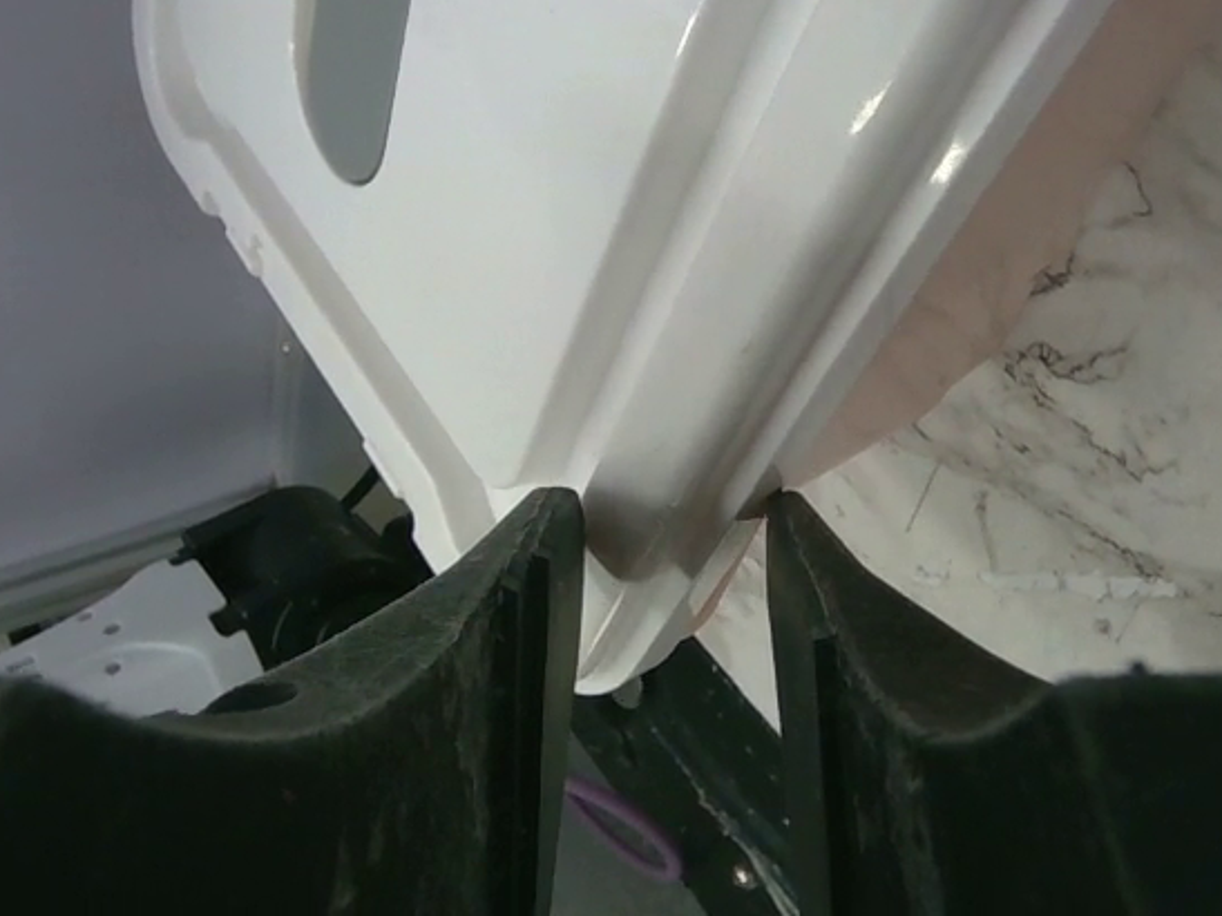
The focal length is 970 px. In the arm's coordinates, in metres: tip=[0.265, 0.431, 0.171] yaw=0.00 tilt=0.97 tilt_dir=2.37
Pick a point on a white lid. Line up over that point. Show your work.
White lid: at (745, 39)
Spot straight below the gripper: (672, 508)
Error right in the image ≈ 0.013 m
Error up in the image ≈ 0.067 m
Image right, in the arm's axes = (cos(yaw), sin(yaw)) = (cos(0.00), sin(0.00)) = (1.000, 0.000)
Image up, in the arm's axes = (-sin(yaw), cos(yaw)) = (0.000, 1.000)
Move = error right × image right + error up × image up = 0.013 × (1.000, 0.000) + 0.067 × (0.000, 1.000) = (0.013, 0.067) m
Target = tip + move = (0.265, 0.431) + (0.013, 0.067) = (0.278, 0.498) m
Length of the move = √(0.013² + 0.067²) = 0.068 m
Lined up before the move (within 0.02 m)? 0.068 ≥ 0.02, so no
